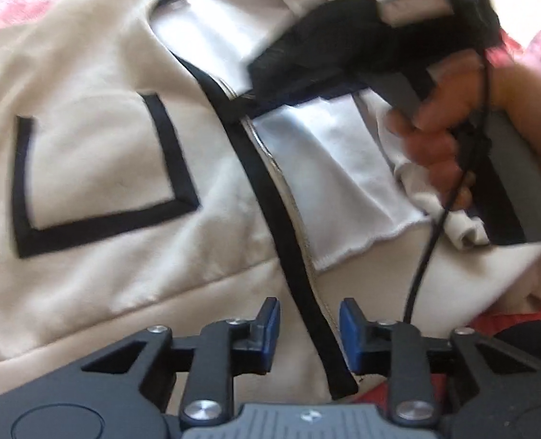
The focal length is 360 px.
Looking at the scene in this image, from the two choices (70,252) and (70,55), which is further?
(70,55)

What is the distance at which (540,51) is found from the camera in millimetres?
322

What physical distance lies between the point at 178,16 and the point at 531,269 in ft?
1.51

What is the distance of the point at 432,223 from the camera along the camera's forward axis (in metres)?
0.25

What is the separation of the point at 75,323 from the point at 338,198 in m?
0.18

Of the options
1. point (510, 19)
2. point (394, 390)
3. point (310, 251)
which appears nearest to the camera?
point (394, 390)

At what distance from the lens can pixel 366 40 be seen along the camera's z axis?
15.6cm

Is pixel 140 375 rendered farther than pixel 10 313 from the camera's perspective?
No

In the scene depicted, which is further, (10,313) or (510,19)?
(510,19)

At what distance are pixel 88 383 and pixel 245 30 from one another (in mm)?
410

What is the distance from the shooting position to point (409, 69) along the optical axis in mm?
164

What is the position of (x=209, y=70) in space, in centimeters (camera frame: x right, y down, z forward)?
(-5.9, -13.7, 30.7)

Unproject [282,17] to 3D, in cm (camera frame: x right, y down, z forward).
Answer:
(0.9, -27.0, 42.4)

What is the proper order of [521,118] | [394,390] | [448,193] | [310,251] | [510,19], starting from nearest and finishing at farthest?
[394,390] → [521,118] → [448,193] → [310,251] → [510,19]

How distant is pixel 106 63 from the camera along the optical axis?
0.27 m

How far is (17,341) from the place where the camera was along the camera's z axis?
14.2cm

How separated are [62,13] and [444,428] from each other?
393 millimetres

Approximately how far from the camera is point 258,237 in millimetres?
209

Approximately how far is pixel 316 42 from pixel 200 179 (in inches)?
4.34

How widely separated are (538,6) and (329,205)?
149.9 cm

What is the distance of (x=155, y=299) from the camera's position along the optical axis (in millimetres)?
171

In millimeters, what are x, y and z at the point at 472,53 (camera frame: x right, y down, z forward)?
(96, -82, 140)

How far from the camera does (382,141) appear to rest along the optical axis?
0.968 feet
